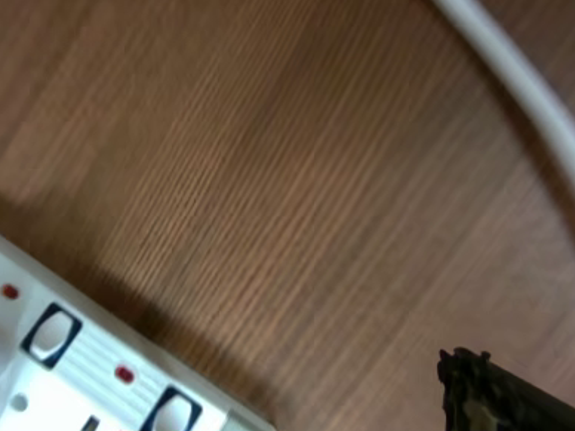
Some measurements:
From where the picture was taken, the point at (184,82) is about 19.2 cm away.
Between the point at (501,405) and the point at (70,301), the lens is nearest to the point at (501,405).
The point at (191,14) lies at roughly 19.1 cm from the camera.
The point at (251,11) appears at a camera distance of 19.1 cm.
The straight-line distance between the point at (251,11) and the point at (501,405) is 16.4 cm.
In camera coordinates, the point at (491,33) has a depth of 19.2 cm.
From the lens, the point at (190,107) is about 19.2 cm away.
